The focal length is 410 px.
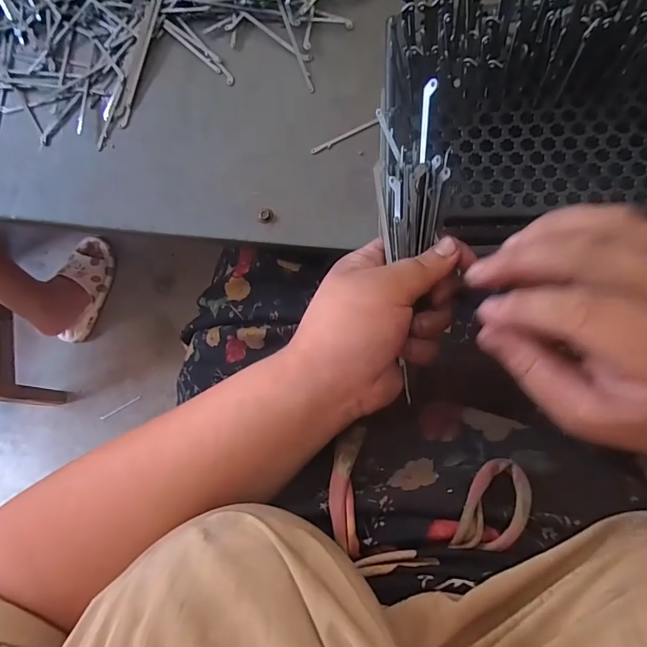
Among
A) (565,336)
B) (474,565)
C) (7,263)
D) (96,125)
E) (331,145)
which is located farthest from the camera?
(7,263)

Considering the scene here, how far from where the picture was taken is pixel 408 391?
0.870 feet

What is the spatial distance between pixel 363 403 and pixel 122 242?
0.88 meters

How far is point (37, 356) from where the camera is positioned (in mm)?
882

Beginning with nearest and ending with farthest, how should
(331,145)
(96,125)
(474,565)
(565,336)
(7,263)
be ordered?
(565,336)
(474,565)
(331,145)
(96,125)
(7,263)

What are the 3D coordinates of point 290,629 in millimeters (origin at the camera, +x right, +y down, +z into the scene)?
(-10, 93, 125)

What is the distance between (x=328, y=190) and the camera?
365 millimetres

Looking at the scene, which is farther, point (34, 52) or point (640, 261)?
point (34, 52)

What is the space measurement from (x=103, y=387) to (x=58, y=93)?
2.229ft

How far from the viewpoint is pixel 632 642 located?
0.14 m

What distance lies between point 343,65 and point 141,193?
223 millimetres

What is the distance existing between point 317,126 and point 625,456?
13.29 inches

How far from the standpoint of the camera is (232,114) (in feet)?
1.27

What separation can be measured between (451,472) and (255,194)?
281mm

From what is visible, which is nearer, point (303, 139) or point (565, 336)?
point (565, 336)

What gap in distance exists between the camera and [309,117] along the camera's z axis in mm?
373

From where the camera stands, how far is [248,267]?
0.42 meters

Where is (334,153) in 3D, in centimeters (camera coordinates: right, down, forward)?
(1.0, -15.1, 36.5)

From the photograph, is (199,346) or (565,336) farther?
(199,346)

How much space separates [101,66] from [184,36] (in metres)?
0.09

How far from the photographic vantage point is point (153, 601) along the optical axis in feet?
0.47

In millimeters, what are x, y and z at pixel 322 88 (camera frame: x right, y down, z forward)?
(-1, -213, 373)

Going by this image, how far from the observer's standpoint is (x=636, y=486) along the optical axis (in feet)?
0.72
